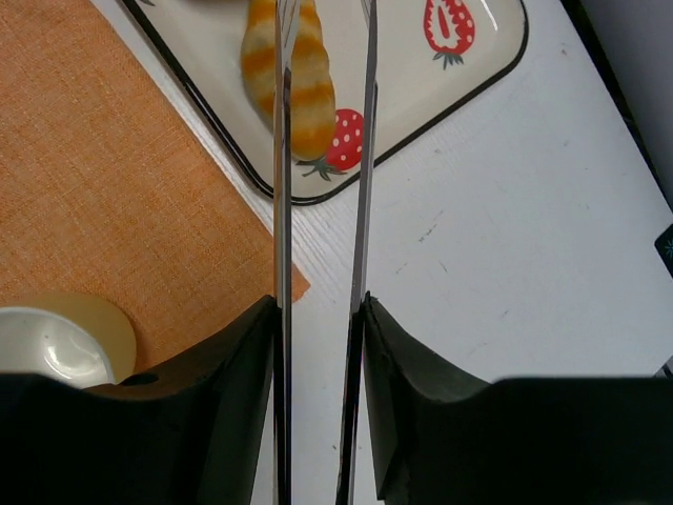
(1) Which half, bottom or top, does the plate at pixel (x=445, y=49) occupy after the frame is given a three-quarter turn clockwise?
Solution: Top.
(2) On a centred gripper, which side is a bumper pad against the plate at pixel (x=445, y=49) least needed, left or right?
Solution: Left.
